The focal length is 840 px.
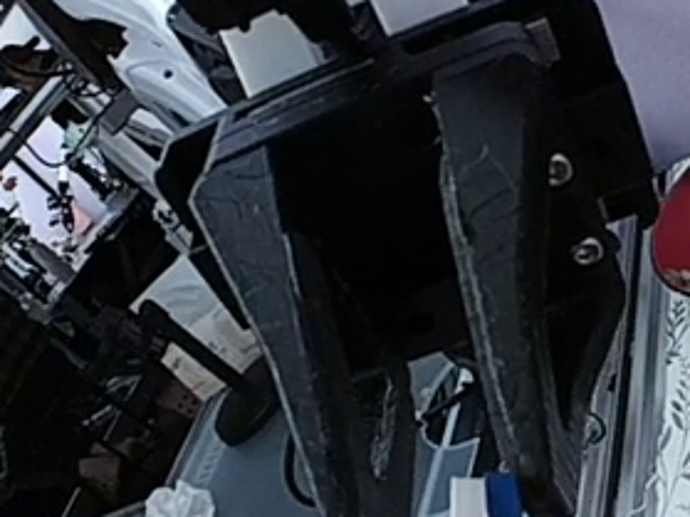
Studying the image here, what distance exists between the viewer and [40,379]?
8.789 ft

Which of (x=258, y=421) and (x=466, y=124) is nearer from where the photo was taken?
(x=466, y=124)

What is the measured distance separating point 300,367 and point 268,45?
0.074 metres

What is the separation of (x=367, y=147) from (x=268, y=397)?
26.48 inches

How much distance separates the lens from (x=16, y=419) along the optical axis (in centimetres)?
262.9

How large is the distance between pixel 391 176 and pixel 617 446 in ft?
1.001

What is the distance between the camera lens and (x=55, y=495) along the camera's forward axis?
2.674m

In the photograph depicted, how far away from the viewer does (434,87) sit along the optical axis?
150mm

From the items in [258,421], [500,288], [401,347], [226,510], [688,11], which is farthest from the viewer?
[258,421]

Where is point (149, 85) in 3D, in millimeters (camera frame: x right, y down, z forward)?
(-117, -101, 483)

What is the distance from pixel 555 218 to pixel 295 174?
2.06 inches

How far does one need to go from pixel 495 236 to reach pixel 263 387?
72.4 cm

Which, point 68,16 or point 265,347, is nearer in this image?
point 265,347

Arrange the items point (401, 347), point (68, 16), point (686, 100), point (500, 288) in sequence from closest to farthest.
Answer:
point (500, 288) < point (401, 347) < point (68, 16) < point (686, 100)

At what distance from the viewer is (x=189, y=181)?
17.8cm

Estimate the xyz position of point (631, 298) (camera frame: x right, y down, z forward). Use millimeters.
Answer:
(175, 24, 496)

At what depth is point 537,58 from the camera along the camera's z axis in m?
0.150

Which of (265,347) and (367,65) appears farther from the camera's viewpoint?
(367,65)

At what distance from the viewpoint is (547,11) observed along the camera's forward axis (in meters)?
0.160

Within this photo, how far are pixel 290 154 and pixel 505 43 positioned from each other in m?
0.047

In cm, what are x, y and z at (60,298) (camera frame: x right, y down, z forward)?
(-101.6, 13.5, 289.6)

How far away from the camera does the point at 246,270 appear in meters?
0.148

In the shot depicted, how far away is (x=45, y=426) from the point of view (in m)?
2.669
